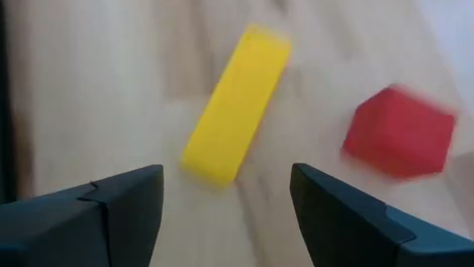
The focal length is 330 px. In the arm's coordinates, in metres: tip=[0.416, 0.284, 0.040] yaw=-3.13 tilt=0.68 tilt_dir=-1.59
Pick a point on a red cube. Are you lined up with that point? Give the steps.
Red cube: pixel (399, 131)
Spot straight below the gripper: (218, 194)
Error right in the picture ≈ 0.073 m
Error up in the picture ≈ 0.022 m
Picture right, in the arm's axes = (cos(yaw), sin(yaw)) = (cos(-3.13), sin(-3.13)) = (-1.000, -0.012)
Picture up, in the arm's axes = (-sin(yaw), cos(yaw)) = (0.012, -1.000)
Move = error right × picture right + error up × picture up = 0.073 × (-1.000, -0.012) + 0.022 × (0.012, -1.000) = (-0.073, -0.023) m
Goal = tip + move = (0.416, 0.284) + (-0.073, -0.023) = (0.343, 0.261) m
Distance to move = √((-0.073)² + (-0.023)²) = 0.077 m
Lined up (within 0.02 m)? 0.077 ≥ 0.02, so no
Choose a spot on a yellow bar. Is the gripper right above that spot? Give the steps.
Yellow bar: pixel (237, 103)
Spot straight below the gripper: (218, 194)
Error right in the picture ≈ 0.007 m
Error up in the picture ≈ 0.037 m
Picture right, in the arm's axes = (cos(yaw), sin(yaw)) = (cos(-3.13), sin(-3.13)) = (-1.000, -0.012)
Picture up, in the arm's axes = (-sin(yaw), cos(yaw)) = (0.012, -1.000)
Move = error right × picture right + error up × picture up = 0.007 × (-1.000, -0.012) + 0.037 × (0.012, -1.000) = (-0.007, -0.037) m
Goal = tip + move = (0.416, 0.284) + (-0.007, -0.037) = (0.409, 0.247) m
Distance to move = √((-0.007)² + (-0.037)²) = 0.038 m
Lined up (within 0.02 m)? 0.038 ≥ 0.02, so no
